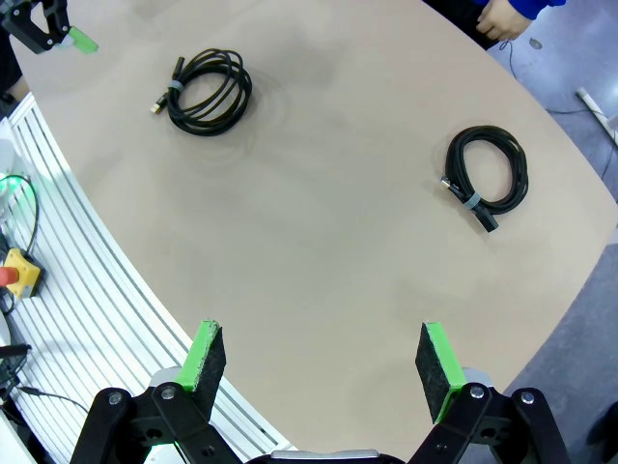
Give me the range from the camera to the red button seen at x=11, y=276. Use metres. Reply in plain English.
The red button seen at x=11, y=276 has a depth from the camera of 0.491 metres.
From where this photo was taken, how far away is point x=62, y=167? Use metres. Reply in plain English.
Along the camera's viewing axis, point x=62, y=167 is 0.600 metres out.
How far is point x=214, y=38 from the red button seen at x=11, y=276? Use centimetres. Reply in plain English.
As the crow flies, point x=214, y=38 to the red button seen at x=11, y=276 is 57.8 centimetres.
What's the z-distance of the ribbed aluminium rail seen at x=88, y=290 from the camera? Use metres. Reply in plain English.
The range from the camera to the ribbed aluminium rail seen at x=88, y=290 is 0.567 metres.
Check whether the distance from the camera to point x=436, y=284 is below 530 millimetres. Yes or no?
yes
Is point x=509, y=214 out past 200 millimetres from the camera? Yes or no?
yes
